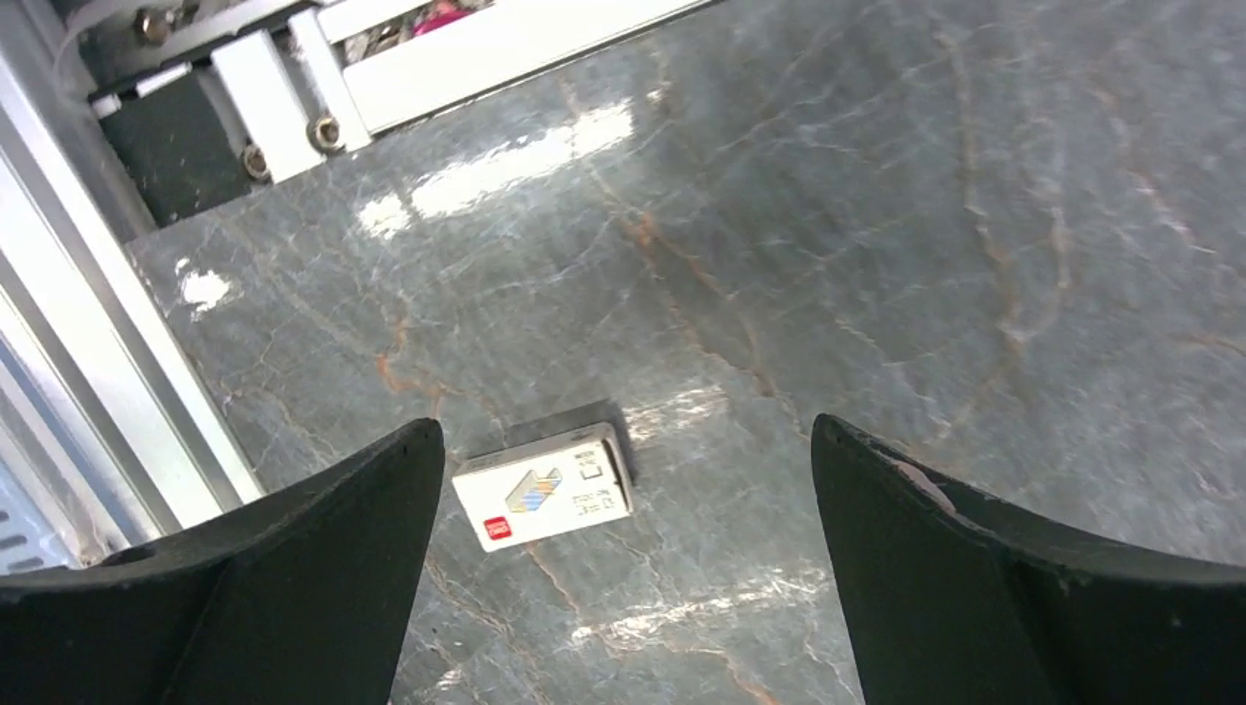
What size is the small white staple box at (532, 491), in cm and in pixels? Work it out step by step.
Physical span: about 5.8 cm
Edge pixels: (465, 510), (623, 467)
Apparent span = sqrt((623 - 465)^2 + (510 - 467)^2) = 164 px
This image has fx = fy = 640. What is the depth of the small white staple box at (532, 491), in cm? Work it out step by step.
Distance = focal length * physical span / apparent span = 640 * 5.8 / 164 = 22.6 cm
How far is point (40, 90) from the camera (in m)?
0.197
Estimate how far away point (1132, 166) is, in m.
0.185
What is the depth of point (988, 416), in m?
0.213
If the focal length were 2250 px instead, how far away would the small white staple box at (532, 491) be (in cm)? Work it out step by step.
Distance = focal length * physical span / apparent span = 2250 * 5.8 / 164 = 79.6 cm
